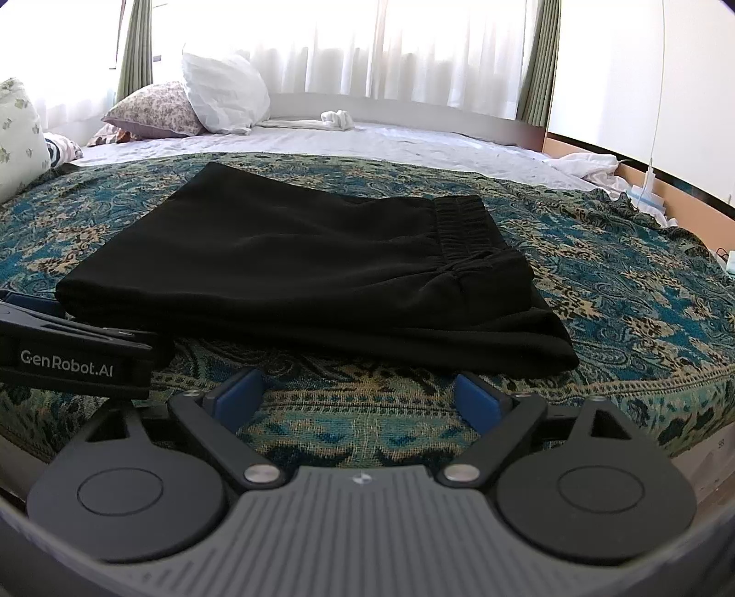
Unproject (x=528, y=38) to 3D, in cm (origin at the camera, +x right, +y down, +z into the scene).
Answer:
(86.3, -136.0, 128.9)

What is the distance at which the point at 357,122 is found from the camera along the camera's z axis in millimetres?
1552

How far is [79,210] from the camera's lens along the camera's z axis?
34.0cm

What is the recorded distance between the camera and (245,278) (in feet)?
0.688

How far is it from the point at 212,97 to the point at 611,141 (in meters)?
1.457

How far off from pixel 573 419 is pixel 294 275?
7.19 inches

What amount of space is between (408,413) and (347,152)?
0.711 m

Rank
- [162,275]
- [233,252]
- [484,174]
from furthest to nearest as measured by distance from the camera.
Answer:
[484,174] → [233,252] → [162,275]

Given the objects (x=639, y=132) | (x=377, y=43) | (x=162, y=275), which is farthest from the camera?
(x=377, y=43)

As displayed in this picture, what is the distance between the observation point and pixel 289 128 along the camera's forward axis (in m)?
1.193

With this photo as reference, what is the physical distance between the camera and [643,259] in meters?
0.355

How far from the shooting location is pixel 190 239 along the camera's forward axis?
0.786ft

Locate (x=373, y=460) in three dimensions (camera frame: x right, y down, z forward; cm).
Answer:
(0.3, 6.4, 12.2)

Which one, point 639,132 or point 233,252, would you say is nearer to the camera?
point 233,252

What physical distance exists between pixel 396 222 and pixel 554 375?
18.0 centimetres

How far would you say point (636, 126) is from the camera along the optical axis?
0.811 metres

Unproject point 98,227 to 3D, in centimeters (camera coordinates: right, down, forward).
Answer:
(-29.5, -7.5, 29.0)

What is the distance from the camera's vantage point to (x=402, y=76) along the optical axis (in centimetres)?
146.4

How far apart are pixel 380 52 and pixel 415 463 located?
1.791 m

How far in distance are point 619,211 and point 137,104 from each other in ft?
4.866

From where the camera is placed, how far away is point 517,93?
1.470m

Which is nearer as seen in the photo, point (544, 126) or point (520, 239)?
point (520, 239)

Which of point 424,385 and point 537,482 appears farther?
point 424,385
